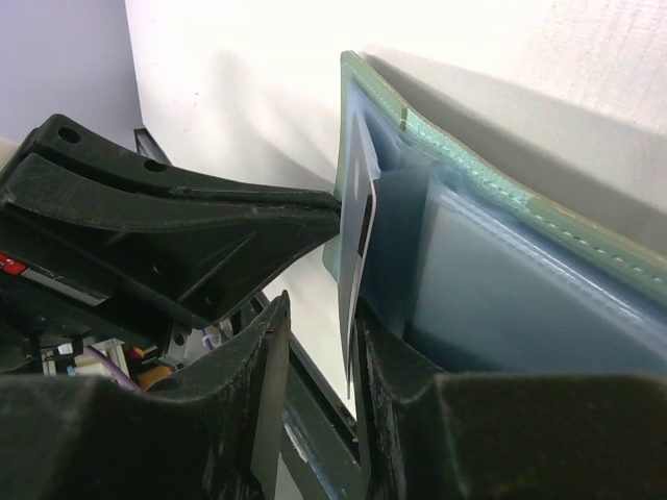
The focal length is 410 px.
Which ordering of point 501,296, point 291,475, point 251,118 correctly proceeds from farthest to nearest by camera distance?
point 291,475 → point 251,118 → point 501,296

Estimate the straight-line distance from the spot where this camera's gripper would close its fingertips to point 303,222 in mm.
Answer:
41

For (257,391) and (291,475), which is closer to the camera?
(257,391)

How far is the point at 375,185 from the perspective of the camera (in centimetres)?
11.9

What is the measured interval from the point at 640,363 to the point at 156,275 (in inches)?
6.45

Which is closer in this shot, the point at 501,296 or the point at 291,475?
the point at 501,296

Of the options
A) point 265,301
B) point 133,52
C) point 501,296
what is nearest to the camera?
point 501,296

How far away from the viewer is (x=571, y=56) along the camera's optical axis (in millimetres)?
93

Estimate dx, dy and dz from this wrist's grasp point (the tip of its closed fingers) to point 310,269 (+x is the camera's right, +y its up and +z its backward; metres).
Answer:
(-0.009, 0.010, -0.082)

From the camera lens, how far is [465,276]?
114 mm

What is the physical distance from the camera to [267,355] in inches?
3.79

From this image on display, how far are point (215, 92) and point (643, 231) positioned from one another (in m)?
0.275

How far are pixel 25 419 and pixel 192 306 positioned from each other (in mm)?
156

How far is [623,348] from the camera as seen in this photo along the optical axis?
87 millimetres

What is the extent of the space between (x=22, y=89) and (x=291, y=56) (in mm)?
496

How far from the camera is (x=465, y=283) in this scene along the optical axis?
114 mm

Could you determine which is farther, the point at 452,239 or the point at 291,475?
the point at 291,475

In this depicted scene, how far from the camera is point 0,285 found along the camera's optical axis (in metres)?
0.147

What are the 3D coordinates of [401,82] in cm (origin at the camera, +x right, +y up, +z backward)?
(2.2, 5.8, -13.8)

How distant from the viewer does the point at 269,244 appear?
17.8 centimetres

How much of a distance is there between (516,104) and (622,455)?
97 mm

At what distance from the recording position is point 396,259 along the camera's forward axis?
0.427 feet

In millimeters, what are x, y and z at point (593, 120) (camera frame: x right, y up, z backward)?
(59, 30, -92)

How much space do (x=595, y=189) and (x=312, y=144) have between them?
130 millimetres

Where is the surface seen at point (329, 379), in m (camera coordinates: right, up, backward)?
(-0.004, -0.077, -0.246)

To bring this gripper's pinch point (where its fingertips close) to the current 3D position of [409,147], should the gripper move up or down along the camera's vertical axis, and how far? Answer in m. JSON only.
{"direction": "up", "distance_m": 0.051}

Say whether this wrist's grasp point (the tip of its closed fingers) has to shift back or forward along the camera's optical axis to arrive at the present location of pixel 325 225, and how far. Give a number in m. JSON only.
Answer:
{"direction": "forward", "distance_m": 0.028}
